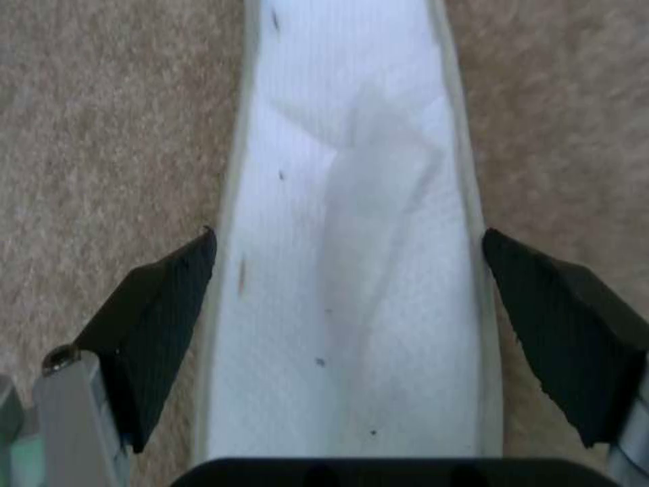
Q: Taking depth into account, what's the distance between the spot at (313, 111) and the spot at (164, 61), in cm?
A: Approximately 9 cm.
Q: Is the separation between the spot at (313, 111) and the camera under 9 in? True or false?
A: True.
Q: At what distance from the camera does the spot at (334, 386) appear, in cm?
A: Approximately 13 cm.
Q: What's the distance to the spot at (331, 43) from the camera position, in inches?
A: Approximately 6 in.
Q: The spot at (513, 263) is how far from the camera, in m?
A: Approximately 0.10 m.
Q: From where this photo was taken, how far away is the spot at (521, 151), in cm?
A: Approximately 12 cm.
